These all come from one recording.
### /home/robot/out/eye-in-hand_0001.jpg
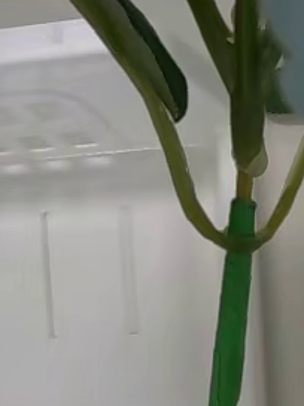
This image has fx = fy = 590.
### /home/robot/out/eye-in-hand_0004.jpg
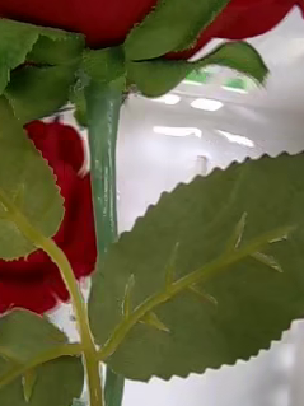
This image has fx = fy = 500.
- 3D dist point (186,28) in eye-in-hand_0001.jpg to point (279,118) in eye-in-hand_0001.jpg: 7.8 centimetres
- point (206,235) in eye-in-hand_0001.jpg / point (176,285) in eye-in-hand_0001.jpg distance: 3.6 centimetres
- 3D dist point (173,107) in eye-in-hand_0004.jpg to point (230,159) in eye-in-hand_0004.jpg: 4.3 centimetres
